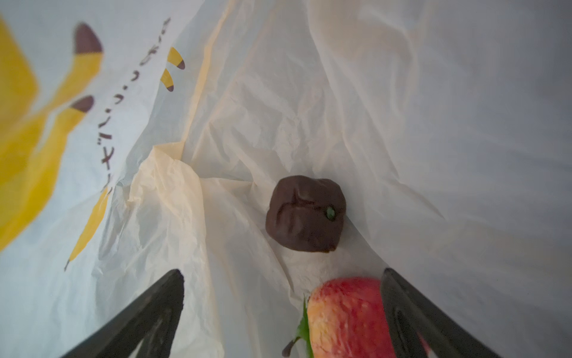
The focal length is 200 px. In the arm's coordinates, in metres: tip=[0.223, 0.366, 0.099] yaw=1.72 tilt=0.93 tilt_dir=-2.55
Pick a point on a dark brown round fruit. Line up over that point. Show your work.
Dark brown round fruit: at (306, 214)
Where the gripper would land: (334, 273)
Gap right in the picture ≈ -0.004 m
Gap up in the picture ≈ 0.039 m
Picture right, in the arm's axes = (cos(yaw), sin(yaw)) = (cos(1.72), sin(1.72)) = (-0.149, 0.989)
Picture up, in the arm's axes = (-sin(yaw), cos(yaw)) = (-0.989, -0.149)
Move = gap right * picture right + gap up * picture up = -0.004 * (-0.149, 0.989) + 0.039 * (-0.989, -0.149) = (-0.038, -0.010) m
Target = tip + move = (0.223, 0.366) + (-0.038, -0.010) = (0.185, 0.356) m
Length of the move = sqrt((-0.038)^2 + (-0.010)^2) = 0.039 m
Lined up to begin with (within 0.02 m)? 0.039 >= 0.02, so no
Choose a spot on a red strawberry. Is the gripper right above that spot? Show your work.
Red strawberry: at (347, 319)
Where the gripper would land: (334, 273)
Gap right in the picture ≈ 0.017 m
Gap up in the picture ≈ -0.019 m
Picture right, in the arm's axes = (cos(yaw), sin(yaw)) = (cos(1.72), sin(1.72)) = (-0.149, 0.989)
Picture up, in the arm's axes = (-sin(yaw), cos(yaw)) = (-0.989, -0.149)
Move = gap right * picture right + gap up * picture up = 0.017 * (-0.149, 0.989) + (-0.019) * (-0.989, -0.149) = (0.016, 0.020) m
Target = tip + move = (0.223, 0.366) + (0.016, 0.020) = (0.239, 0.386) m
Length of the move = sqrt(0.016^2 + 0.020^2) = 0.026 m
Lined up (within 0.02 m)? 0.026 >= 0.02, so no
